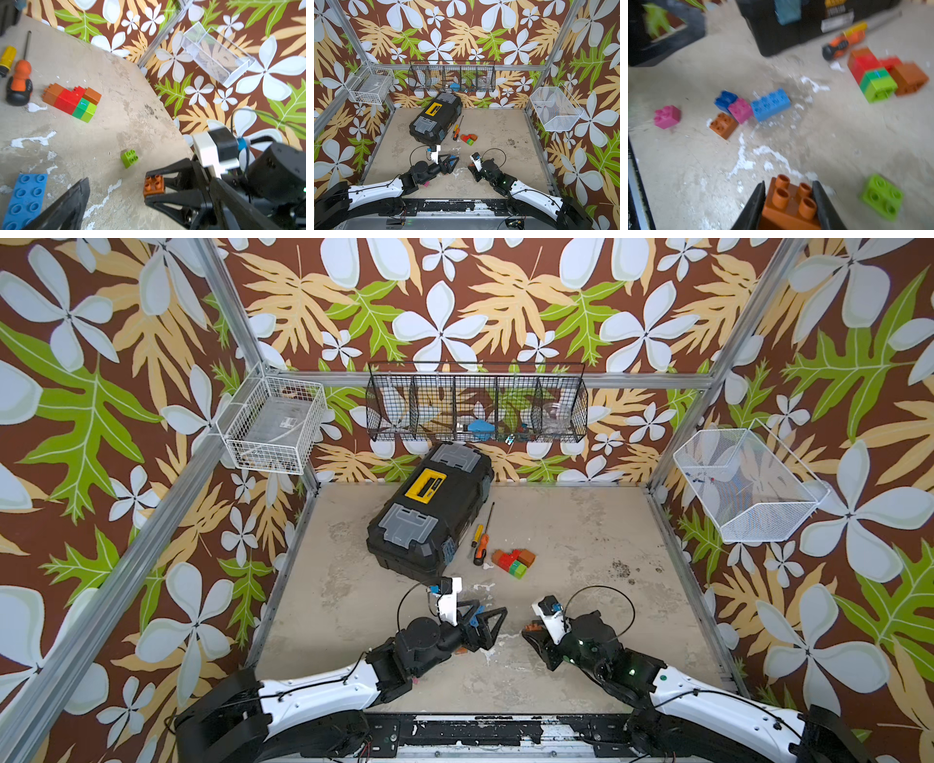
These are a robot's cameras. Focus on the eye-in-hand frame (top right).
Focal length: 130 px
- the screwdrivers located at (843, 42) left or right of hand: Right.
- TCP correction for the loose lime brick located at (882, 197): Right 0.103 m and down 0.049 m.
- fingertip proximity winner the orange-brown brick located at (790, 207) vs the pink brick located at (739, 109): The orange-brown brick.
